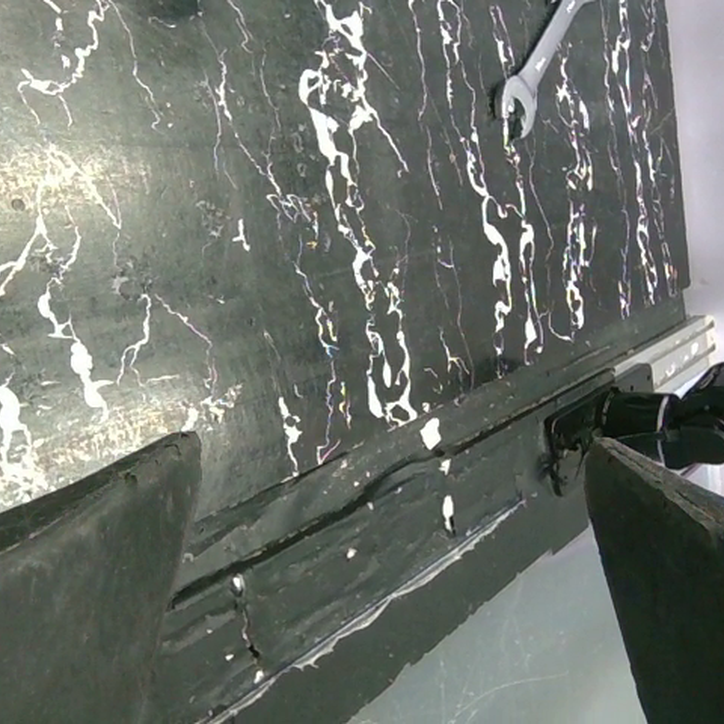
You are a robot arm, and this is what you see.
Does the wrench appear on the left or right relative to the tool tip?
Right

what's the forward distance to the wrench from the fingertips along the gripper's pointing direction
Around 402 mm

